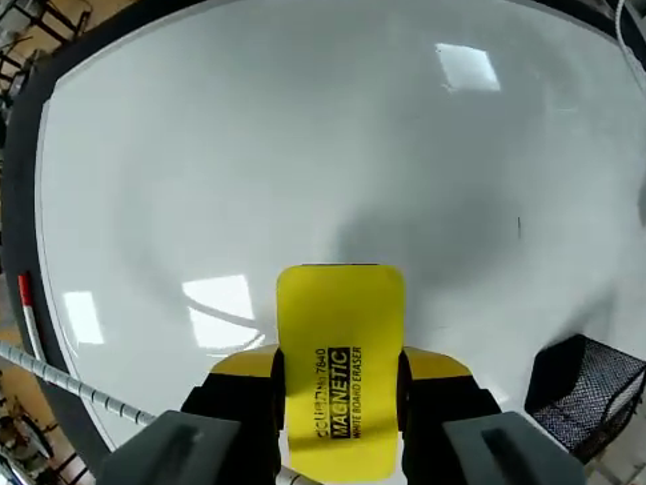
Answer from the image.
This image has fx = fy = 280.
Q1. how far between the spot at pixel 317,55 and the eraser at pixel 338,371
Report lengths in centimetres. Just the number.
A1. 19.6

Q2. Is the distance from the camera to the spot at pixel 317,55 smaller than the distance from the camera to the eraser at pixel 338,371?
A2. no

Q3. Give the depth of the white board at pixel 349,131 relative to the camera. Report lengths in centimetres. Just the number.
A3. 17.3

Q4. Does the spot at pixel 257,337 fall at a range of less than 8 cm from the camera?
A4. no

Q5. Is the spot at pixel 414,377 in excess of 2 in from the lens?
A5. yes

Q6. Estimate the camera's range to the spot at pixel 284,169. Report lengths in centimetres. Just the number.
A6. 17.5

